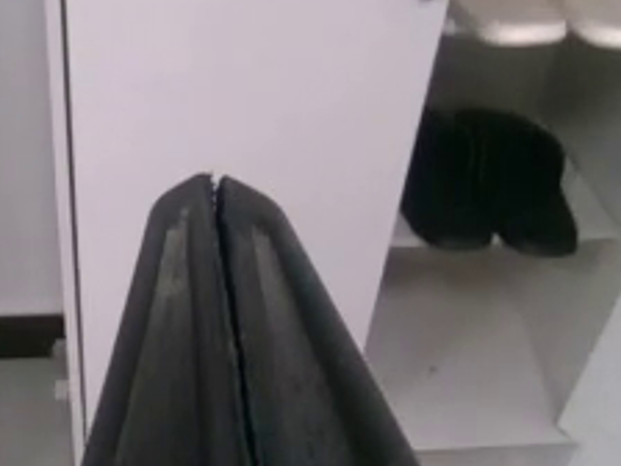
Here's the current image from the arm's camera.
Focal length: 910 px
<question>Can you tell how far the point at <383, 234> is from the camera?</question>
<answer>69.7 cm.</answer>
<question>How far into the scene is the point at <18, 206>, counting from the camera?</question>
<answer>93.0 cm.</answer>
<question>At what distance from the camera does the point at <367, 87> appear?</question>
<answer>60.9 cm.</answer>
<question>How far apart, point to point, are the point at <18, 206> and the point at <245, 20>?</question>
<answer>46.9 cm.</answer>
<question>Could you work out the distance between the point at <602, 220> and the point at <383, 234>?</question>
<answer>24.3 cm.</answer>
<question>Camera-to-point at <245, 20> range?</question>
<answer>55.7 cm.</answer>
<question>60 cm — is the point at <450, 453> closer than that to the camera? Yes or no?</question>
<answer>No.</answer>
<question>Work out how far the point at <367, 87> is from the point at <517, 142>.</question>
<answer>30.1 cm.</answer>
